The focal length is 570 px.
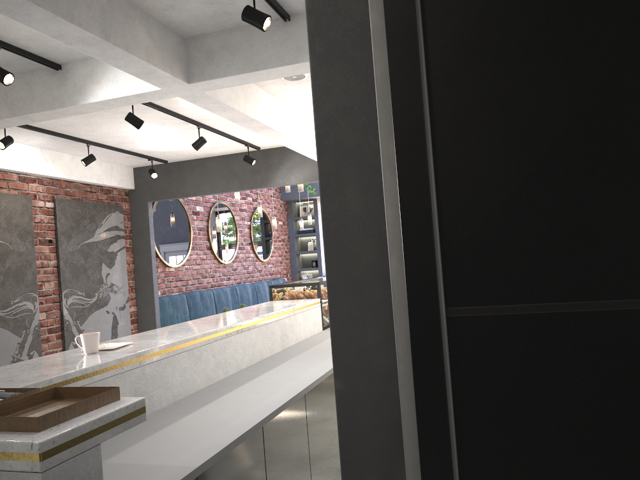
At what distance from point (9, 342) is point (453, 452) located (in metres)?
5.98

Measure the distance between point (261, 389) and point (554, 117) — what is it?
7.84ft

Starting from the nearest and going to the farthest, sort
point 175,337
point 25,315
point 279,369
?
point 175,337
point 279,369
point 25,315

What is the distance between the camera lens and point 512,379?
948mm

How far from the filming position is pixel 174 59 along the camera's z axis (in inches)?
139

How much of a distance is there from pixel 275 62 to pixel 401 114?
2.66m

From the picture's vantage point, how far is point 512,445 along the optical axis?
0.95 meters

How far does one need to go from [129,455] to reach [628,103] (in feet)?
6.35

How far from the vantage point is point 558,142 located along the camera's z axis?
931 mm

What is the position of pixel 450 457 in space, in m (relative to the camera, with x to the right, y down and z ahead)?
(0.22, 0.37, 0.96)

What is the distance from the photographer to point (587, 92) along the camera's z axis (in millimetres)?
920

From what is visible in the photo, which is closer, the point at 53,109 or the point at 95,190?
the point at 53,109

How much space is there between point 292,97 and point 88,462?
4.22m

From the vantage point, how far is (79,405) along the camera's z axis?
1.48m

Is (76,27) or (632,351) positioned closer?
(632,351)

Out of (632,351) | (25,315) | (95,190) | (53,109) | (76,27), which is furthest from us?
(95,190)

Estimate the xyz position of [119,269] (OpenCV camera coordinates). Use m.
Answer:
(-2.70, 0.40, 7.60)

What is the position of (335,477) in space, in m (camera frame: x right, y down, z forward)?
(0.10, 1.52, 3.60)

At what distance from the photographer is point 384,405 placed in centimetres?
103

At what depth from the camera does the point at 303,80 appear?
15.4 ft

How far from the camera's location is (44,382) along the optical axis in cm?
206

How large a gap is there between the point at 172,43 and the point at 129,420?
2624 mm

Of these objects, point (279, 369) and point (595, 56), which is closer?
point (595, 56)
